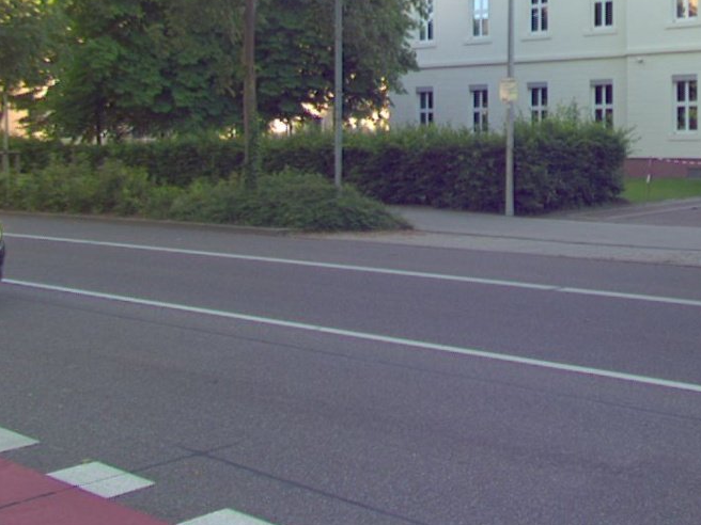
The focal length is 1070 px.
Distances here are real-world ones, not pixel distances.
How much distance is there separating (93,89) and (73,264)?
20.8m

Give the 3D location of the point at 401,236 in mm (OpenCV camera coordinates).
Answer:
(928, -452, 18804)

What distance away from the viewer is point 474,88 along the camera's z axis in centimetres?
4336

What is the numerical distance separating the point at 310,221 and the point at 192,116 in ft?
50.9

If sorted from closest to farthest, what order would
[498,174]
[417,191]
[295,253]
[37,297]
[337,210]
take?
[37,297]
[295,253]
[337,210]
[498,174]
[417,191]

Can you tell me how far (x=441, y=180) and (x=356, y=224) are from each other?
5.31 metres

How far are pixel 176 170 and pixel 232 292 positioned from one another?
780 inches

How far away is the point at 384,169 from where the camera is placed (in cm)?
2471

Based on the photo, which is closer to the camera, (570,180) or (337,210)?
(337,210)

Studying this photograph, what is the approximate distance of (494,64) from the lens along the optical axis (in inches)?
1670

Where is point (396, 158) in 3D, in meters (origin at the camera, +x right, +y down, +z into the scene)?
(1.11, -2.33, 24.62)

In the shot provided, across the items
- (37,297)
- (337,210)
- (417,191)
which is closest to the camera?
(37,297)

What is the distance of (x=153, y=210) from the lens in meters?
21.7

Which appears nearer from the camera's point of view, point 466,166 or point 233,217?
point 233,217

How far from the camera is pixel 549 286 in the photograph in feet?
37.1

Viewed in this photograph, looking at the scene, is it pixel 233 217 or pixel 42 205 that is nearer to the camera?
pixel 233 217

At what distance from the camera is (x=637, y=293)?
10533 mm

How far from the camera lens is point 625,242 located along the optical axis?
17.1m

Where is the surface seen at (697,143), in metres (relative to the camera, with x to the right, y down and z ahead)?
(12.02, -3.92, 35.74)

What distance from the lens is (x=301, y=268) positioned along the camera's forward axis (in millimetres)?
13241

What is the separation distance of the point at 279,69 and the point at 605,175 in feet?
42.2

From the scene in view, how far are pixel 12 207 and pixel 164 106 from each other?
928cm

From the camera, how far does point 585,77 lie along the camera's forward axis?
3943 centimetres
